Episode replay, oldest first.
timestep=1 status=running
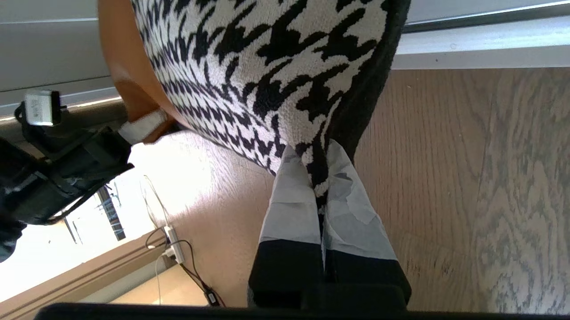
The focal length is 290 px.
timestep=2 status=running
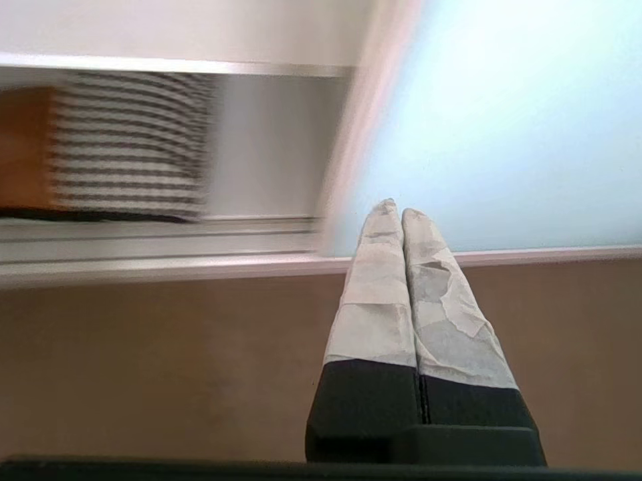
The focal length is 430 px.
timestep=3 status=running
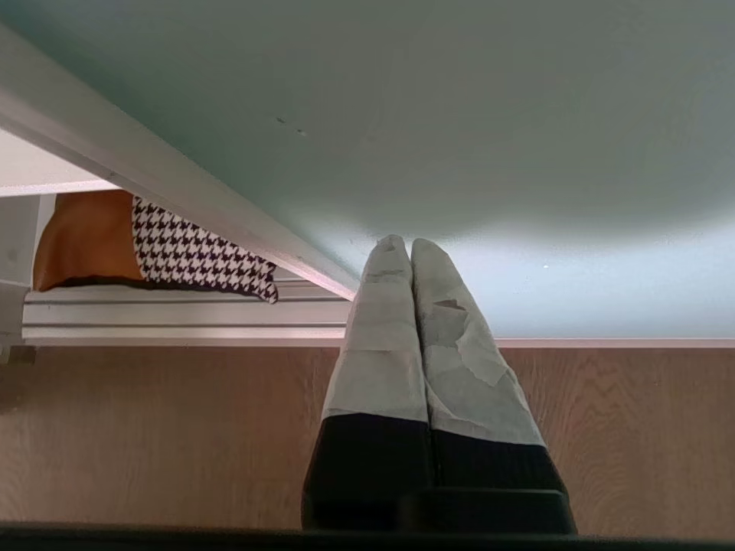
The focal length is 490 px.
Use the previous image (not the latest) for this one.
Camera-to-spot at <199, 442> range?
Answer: Roughly 32.8 in from the viewpoint.
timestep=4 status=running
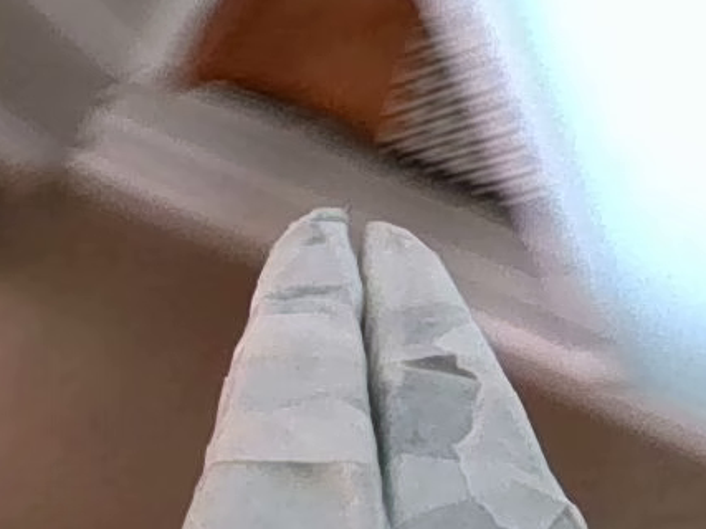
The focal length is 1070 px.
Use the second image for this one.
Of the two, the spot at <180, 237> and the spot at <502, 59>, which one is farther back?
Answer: The spot at <180, 237> is deeper.
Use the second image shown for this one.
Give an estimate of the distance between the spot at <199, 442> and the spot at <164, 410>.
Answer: Roughly 3.5 in in a straight line.
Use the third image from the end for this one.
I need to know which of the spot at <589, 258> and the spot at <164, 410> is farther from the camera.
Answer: The spot at <589, 258> is more distant.
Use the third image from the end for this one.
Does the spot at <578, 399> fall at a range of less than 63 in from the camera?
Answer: Yes.
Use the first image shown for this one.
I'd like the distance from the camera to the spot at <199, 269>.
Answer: It's roughly 53.3 in from the lens.
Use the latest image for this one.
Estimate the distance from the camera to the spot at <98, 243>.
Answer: The depth is 39.5 in.
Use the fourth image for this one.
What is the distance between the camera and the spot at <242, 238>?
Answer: The camera is 35.4 in from the spot at <242, 238>.
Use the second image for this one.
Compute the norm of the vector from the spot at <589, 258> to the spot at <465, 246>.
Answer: About 17.4 in.
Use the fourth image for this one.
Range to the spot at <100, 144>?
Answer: It's about 37.5 in away.
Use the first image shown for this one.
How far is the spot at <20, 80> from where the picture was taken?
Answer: Looks like 17.2 in.
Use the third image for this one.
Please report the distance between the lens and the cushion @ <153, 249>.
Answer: 28.7 in.
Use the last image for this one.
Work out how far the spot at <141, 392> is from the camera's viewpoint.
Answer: Approximately 37.4 in.
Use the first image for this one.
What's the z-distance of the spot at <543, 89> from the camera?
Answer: It's about 9.8 in away.
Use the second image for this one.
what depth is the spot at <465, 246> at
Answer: Somewhere near 34.1 in.
